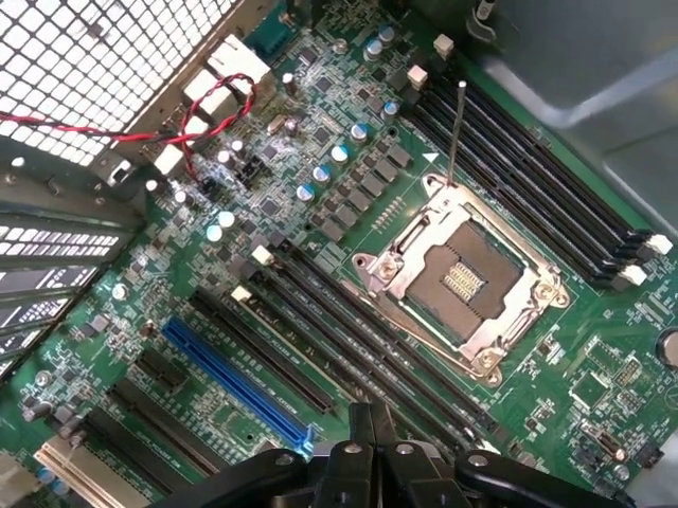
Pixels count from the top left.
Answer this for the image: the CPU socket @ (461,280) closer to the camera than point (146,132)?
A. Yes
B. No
B
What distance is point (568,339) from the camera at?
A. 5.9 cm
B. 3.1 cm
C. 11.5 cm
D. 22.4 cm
D
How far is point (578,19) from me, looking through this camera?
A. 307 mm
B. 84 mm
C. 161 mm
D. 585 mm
C
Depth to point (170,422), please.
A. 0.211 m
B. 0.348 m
A
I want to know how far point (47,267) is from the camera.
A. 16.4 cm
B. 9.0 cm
A
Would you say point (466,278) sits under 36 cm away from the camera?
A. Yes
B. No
A
